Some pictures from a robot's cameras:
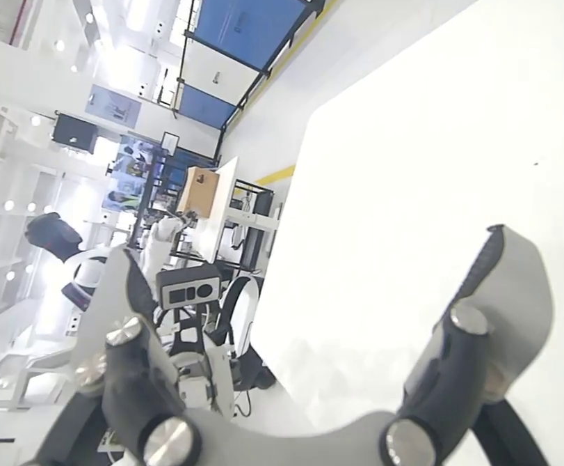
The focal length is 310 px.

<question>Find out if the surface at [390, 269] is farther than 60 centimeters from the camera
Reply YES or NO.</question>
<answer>NO</answer>
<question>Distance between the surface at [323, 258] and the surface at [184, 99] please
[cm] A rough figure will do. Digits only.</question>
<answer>503</answer>
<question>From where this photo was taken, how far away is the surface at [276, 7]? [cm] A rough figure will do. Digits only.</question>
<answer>295</answer>
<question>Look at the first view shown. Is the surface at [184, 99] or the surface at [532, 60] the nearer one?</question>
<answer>surface at [532, 60]</answer>
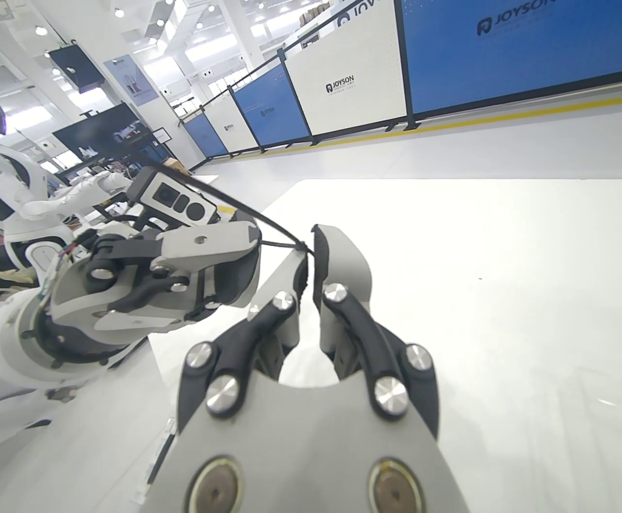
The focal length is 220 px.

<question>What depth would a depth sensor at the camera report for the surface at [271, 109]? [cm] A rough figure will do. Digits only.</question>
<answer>321</answer>
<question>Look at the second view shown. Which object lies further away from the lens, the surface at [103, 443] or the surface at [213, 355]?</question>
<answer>surface at [103, 443]</answer>
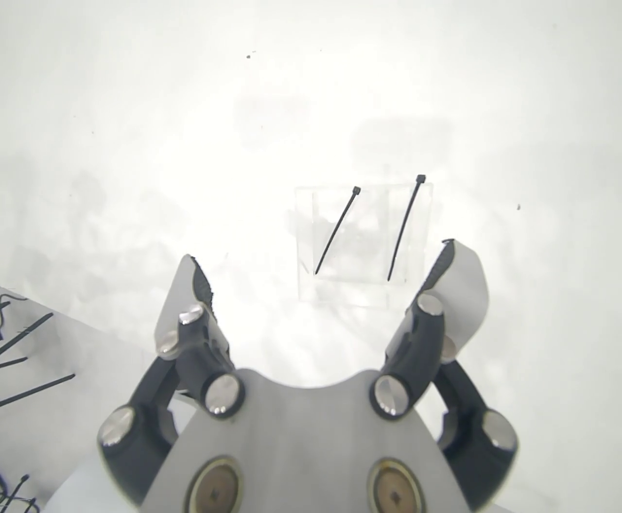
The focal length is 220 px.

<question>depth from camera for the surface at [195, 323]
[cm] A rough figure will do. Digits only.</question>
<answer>7</answer>
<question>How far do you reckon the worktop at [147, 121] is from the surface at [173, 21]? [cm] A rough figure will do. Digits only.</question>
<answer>9</answer>
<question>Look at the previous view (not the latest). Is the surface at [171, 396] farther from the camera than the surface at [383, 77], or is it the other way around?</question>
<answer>surface at [383, 77]</answer>
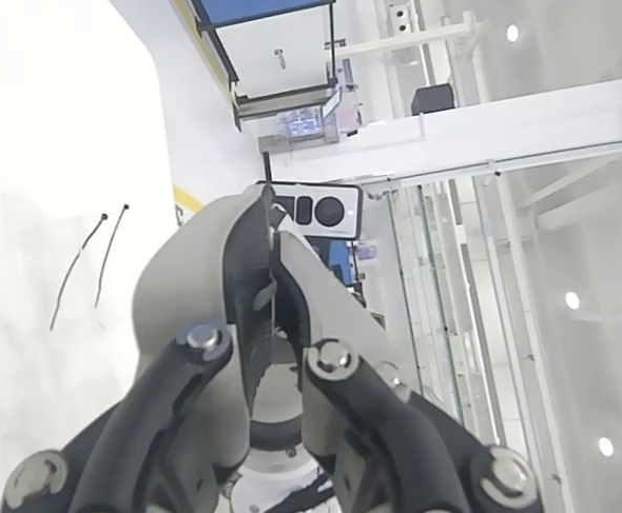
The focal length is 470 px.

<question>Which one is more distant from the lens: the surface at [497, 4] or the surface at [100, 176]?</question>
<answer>surface at [497, 4]</answer>
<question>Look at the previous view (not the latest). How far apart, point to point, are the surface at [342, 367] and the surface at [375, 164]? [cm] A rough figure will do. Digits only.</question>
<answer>21</answer>
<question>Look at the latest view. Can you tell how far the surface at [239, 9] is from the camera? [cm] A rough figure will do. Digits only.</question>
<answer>210</answer>
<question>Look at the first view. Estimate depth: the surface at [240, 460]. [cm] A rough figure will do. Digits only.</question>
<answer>6</answer>
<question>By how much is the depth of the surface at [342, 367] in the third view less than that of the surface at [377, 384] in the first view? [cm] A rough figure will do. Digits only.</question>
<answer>13</answer>
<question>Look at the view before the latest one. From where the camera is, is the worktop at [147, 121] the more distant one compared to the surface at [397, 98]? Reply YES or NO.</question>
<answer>YES</answer>
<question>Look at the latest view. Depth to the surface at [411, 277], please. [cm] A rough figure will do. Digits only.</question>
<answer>463</answer>
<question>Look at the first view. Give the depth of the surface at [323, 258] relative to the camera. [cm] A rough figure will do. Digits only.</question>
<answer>56</answer>
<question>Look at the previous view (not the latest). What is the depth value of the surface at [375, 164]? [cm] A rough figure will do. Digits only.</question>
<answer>18</answer>
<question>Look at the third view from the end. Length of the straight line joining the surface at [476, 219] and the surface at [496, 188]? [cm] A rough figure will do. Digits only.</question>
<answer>8</answer>
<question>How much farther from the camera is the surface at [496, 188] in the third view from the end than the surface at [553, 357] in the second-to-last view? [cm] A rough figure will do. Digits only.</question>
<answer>18</answer>
